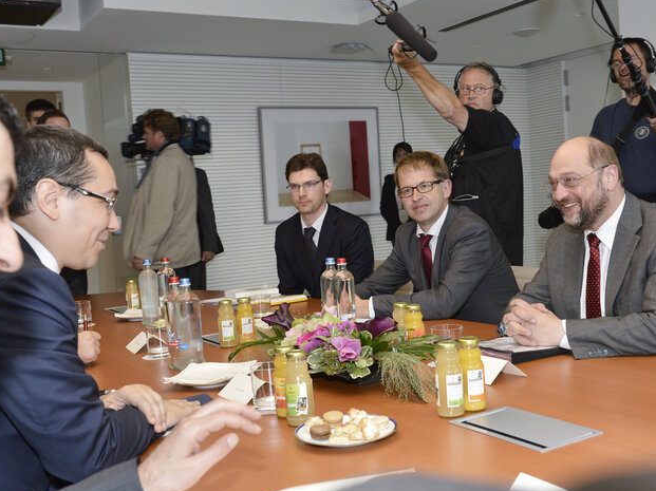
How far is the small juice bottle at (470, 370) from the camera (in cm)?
161.4
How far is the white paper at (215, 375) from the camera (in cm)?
205.1
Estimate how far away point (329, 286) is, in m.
2.878
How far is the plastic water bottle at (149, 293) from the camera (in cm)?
309.0
